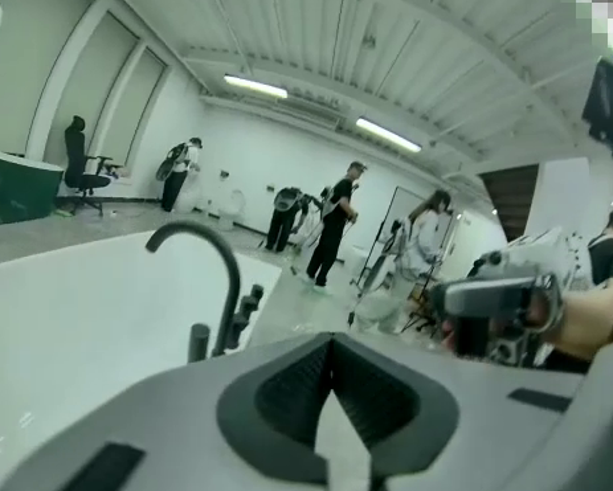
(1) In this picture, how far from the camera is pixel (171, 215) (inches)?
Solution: 139.0 in
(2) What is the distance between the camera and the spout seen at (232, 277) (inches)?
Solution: 13.6 in
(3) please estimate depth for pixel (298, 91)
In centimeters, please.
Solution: 302.2 cm
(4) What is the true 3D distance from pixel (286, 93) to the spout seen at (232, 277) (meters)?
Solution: 3.408 m
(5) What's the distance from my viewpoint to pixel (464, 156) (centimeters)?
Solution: 255.9 cm
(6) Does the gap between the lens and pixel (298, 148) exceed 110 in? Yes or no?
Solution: yes
